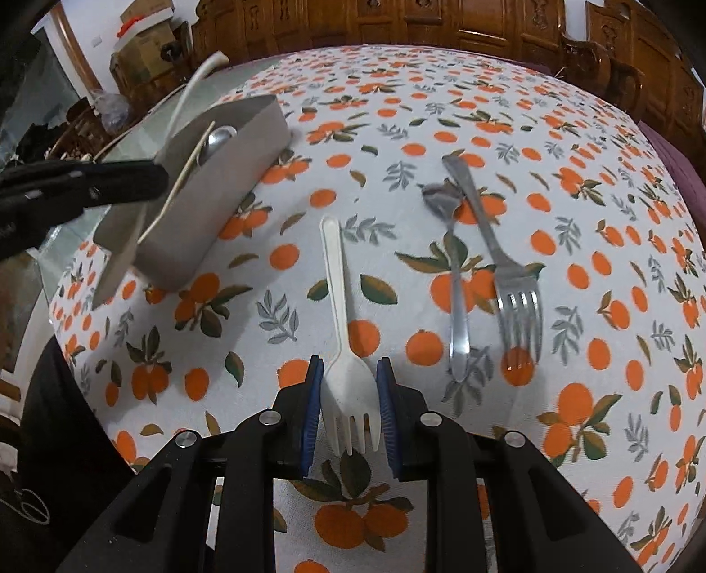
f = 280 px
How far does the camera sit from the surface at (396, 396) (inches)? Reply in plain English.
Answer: About 3.5 inches from the camera.
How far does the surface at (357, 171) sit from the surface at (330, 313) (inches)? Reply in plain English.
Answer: I'd say 5.0 inches.
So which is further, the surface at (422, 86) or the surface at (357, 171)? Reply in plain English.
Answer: The surface at (422, 86) sits farther back.
